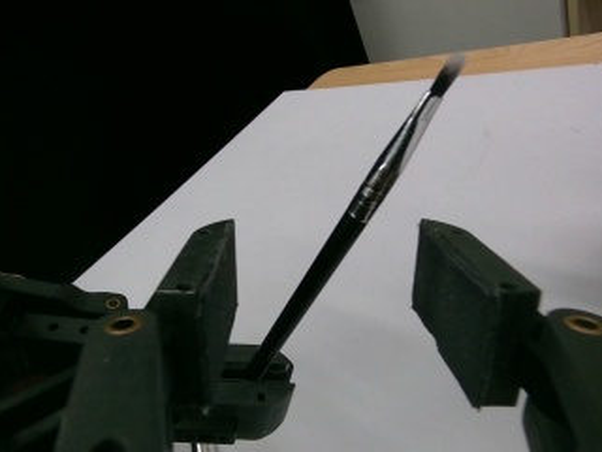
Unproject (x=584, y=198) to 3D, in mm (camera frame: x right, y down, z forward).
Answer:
(173, -17, 253)

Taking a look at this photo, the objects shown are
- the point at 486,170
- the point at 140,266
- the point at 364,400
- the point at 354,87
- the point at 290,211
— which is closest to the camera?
the point at 364,400

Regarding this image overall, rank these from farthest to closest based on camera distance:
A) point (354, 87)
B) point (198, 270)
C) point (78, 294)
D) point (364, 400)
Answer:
point (354, 87), point (364, 400), point (78, 294), point (198, 270)

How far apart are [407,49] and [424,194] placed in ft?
4.783

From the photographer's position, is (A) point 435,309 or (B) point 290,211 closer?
(A) point 435,309

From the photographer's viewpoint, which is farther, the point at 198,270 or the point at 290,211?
the point at 290,211

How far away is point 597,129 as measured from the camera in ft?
0.948

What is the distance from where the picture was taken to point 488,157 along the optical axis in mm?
319

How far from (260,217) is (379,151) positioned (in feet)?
0.427

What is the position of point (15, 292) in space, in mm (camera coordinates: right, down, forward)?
(-95, 22, 133)

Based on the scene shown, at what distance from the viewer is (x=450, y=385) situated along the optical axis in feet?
0.678

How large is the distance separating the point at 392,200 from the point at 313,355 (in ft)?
0.465

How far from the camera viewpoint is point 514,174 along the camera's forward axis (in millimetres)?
293

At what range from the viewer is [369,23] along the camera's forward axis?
1.593m

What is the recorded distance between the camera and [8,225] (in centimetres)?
103.1

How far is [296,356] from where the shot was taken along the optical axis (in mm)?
261

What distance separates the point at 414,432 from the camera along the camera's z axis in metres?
0.198

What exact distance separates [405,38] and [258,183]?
135.8cm

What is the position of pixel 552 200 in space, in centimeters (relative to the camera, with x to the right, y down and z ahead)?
(15.9, -1.6, 26.2)

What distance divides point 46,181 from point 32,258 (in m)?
0.211

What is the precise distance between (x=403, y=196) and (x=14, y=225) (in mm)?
1092

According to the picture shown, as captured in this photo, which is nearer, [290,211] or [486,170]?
[486,170]

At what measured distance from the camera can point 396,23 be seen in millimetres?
1533
